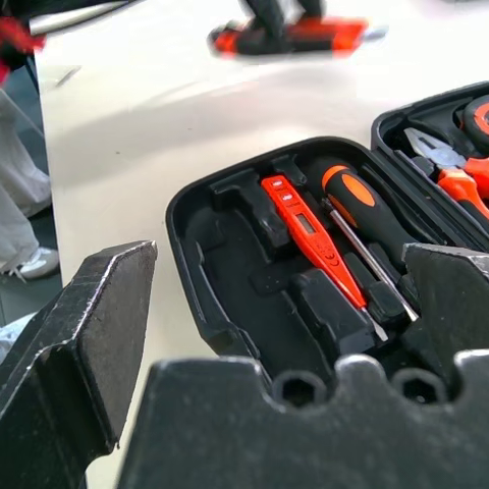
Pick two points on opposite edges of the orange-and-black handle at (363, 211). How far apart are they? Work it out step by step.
Physical size ≈ 2.3 cm
Edge pixels: (350, 224), (380, 197)
Apparent size = √((380 − 350)² + (224 − 197)²) = 40 px
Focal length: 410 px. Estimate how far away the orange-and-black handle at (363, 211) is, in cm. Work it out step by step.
Depth = focal length × physical size ÷ apparent size = 410 × 2.3 ÷ 40 = 23.6 cm
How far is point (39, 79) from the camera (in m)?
0.387
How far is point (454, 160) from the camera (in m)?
0.244
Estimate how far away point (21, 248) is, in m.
1.127
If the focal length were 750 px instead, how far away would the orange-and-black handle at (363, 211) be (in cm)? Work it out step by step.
Depth = focal length × physical size ÷ apparent size = 750 × 2.3 ÷ 40 = 43.1 cm
